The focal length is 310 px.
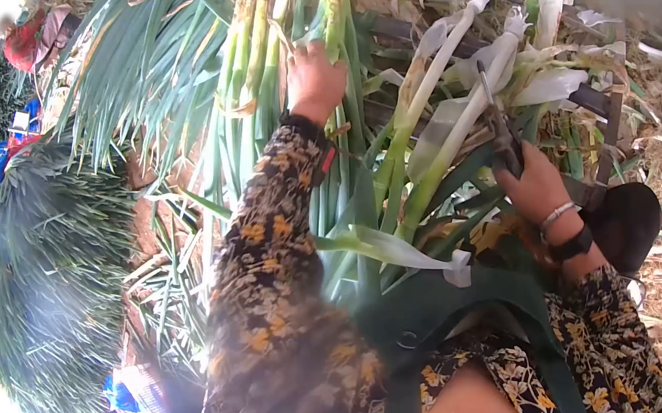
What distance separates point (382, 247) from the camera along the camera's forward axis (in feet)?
1.296

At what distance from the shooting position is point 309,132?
363mm

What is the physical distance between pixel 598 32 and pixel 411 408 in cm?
68.6

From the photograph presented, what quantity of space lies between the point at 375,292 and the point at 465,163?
9.74 inches

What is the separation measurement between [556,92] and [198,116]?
0.720 m

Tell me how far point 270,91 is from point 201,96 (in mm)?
198

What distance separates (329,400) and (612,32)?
741 millimetres

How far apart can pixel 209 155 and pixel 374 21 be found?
1.438 ft

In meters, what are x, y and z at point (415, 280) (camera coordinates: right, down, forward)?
(0.106, 0.097, 0.375)

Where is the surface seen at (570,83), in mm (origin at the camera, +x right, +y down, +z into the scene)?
(382, -198, 350)

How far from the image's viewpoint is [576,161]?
2.000 ft

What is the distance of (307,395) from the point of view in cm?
17.2

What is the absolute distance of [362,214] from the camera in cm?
43.8

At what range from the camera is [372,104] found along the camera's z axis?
1.677ft

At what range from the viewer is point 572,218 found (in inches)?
11.57

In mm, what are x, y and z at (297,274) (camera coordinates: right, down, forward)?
(-35, 71, 313)

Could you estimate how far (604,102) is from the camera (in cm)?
35.0

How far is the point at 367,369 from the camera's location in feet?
0.684
